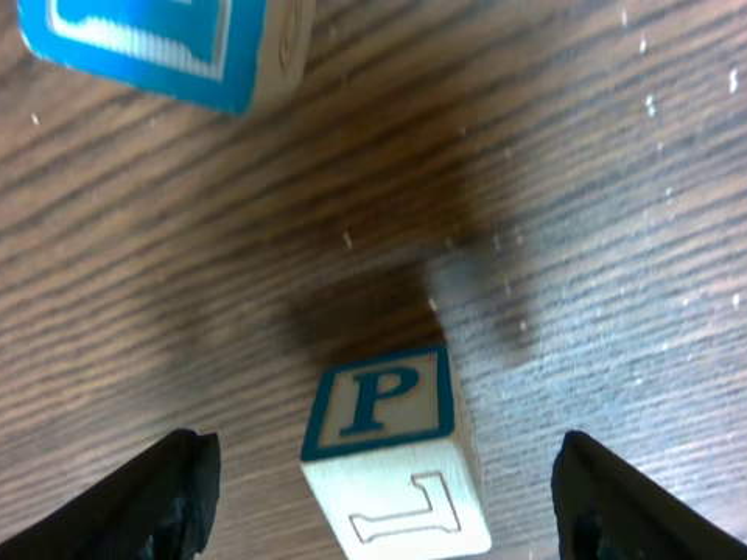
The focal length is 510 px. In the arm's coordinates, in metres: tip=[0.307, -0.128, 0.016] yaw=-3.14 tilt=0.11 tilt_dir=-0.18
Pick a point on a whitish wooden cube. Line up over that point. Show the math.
Whitish wooden cube: at (388, 461)
Spot straight below the gripper: (362, 459)
Gap right in the picture ≈ 0.006 m
Gap up in the picture ≈ 0.008 m
Picture right, in the arm's axes = (cos(yaw), sin(yaw)) = (cos(-3.14), sin(-3.14)) = (-1.000, -0.002)
Picture up, in the arm's axes = (-sin(yaw), cos(yaw)) = (0.002, -1.000)
Move = gap right × picture right + gap up × picture up = 0.006 × (-1.000, -0.002) + 0.008 × (0.002, -1.000) = (-0.006, -0.008) m
Target = tip + move = (0.307, -0.128) + (-0.006, -0.008) = (0.301, -0.136) m
Length of the move = √((-0.006)² + (-0.008)²) = 0.010 m
Lined up to begin with (within 0.02 m)? 0.010 < 0.02, so yes
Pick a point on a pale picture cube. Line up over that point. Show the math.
Pale picture cube: at (204, 52)
Spot straight below the gripper: (362, 459)
Gap right in the picture ≈ -0.019 m
Gap up in the picture ≈ 0.070 m
Picture right, in the arm's axes = (cos(yaw), sin(yaw)) = (cos(-3.14), sin(-3.14)) = (-1.000, -0.002)
Picture up, in the arm's axes = (-sin(yaw), cos(yaw)) = (0.002, -1.000)
Move = gap right × picture right + gap up × picture up = -0.019 × (-1.000, -0.002) + 0.070 × (0.002, -1.000) = (0.019, -0.070) m
Target = tip + move = (0.307, -0.128) + (0.019, -0.070) = (0.326, -0.198) m
Length of the move = √(0.019² + (-0.070)²) = 0.073 m
Lined up to begin with (within 0.02 m)? 0.073 ≥ 0.02, so no
